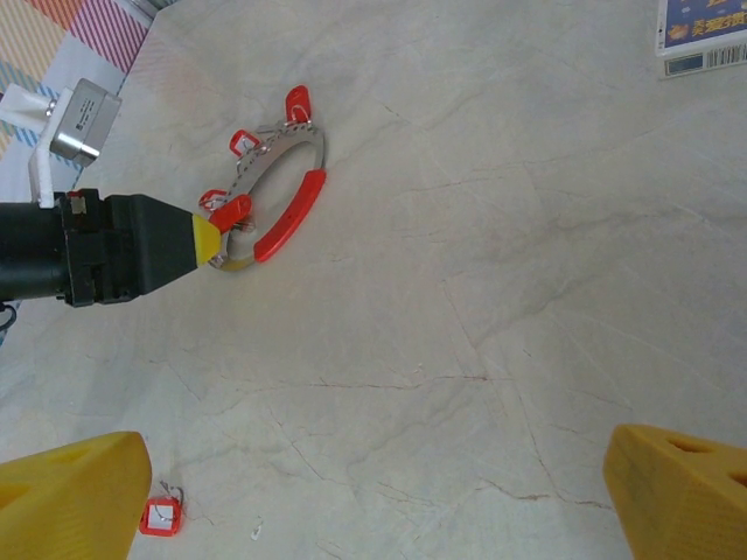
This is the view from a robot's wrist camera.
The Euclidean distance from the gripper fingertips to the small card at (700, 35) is 23.0 cm.
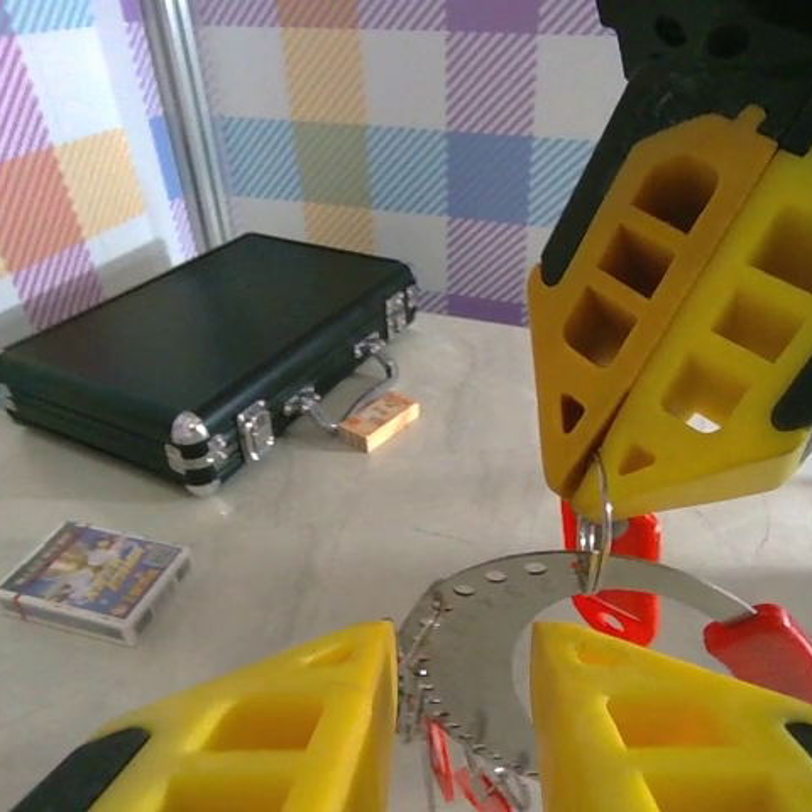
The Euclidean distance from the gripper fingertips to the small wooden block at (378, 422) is 41.3 cm.
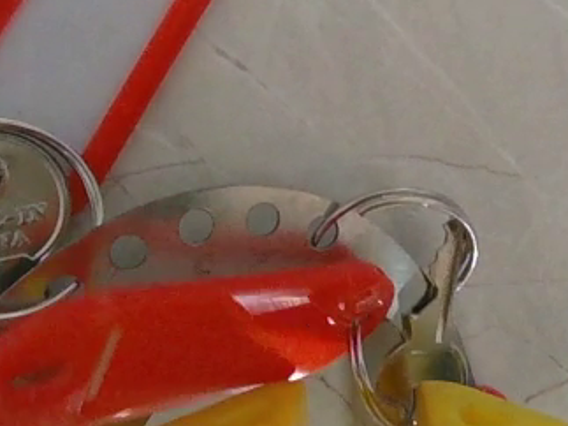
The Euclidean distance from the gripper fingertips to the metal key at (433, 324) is 1.7 cm.
